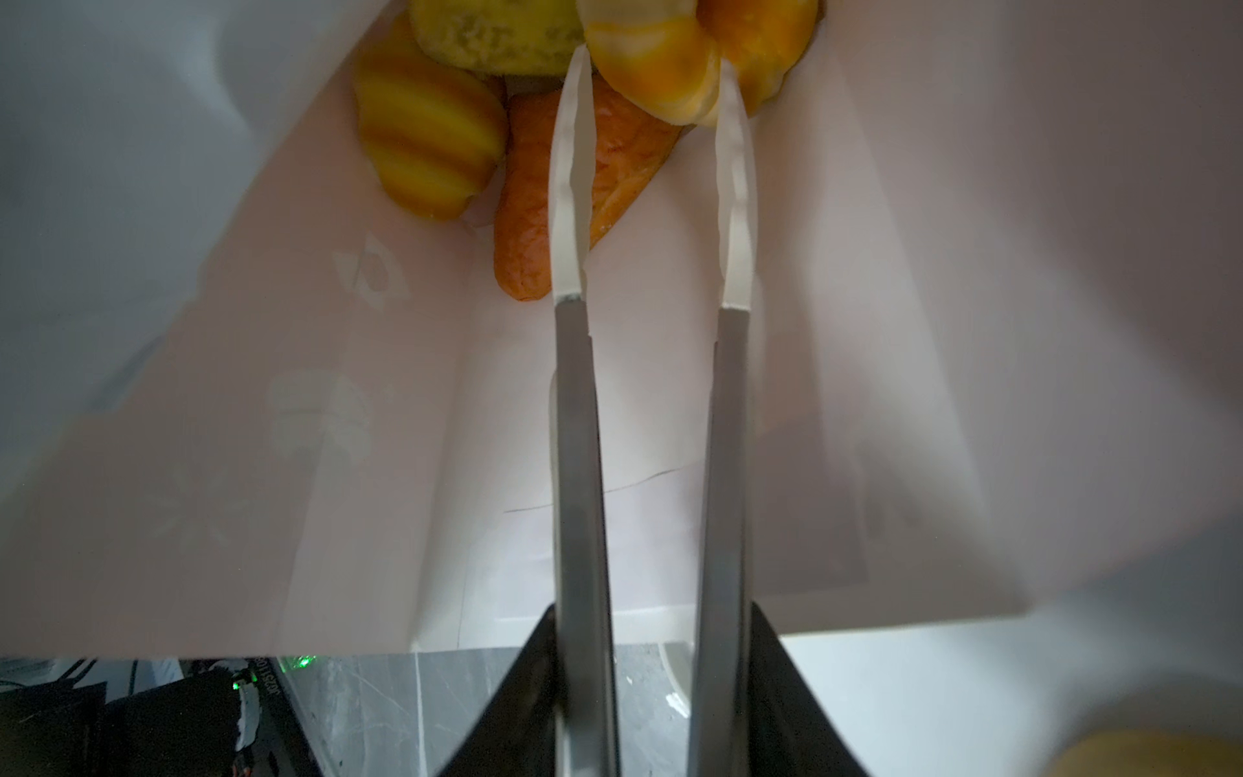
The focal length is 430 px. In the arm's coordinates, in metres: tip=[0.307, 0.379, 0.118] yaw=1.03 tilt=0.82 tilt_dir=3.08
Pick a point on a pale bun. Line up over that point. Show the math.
Pale bun: at (646, 41)
Where the gripper would land: (645, 623)
Error right in the picture ≈ 0.006 m
Error up in the picture ≈ 0.134 m
Picture right, in the arm's axes = (cos(yaw), sin(yaw)) = (cos(1.03), sin(1.03)) = (0.515, 0.857)
Picture up, in the arm's axes = (-sin(yaw), cos(yaw)) = (-0.857, 0.515)
Move = error right × picture right + error up × picture up = 0.006 × (0.515, 0.857) + 0.134 × (-0.857, 0.515) = (-0.112, 0.074) m
Target = tip + move = (0.307, 0.379) + (-0.112, 0.074) = (0.195, 0.453) m
Length of the move = √((-0.112)² + 0.074²) = 0.134 m
Lined up before the move (within 0.02 m)? 0.134 ≥ 0.02, so no
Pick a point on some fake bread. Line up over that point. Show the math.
Fake bread: at (425, 135)
Where the gripper would land: (645, 623)
Error right in the picture ≈ -0.089 m
Error up in the picture ≈ 0.147 m
Picture right, in the arm's axes = (cos(yaw), sin(yaw)) = (cos(1.03), sin(1.03)) = (0.515, 0.857)
Picture up, in the arm's axes = (-sin(yaw), cos(yaw)) = (-0.857, 0.515)
Move = error right × picture right + error up × picture up = -0.089 × (0.515, 0.857) + 0.147 × (-0.857, 0.515) = (-0.172, -0.001) m
Target = tip + move = (0.307, 0.379) + (-0.172, -0.001) = (0.135, 0.378) m
Length of the move = √((-0.172)² + (-0.001)²) = 0.172 m
Lined up before the move (within 0.02 m)? 0.172 ≥ 0.02, so no
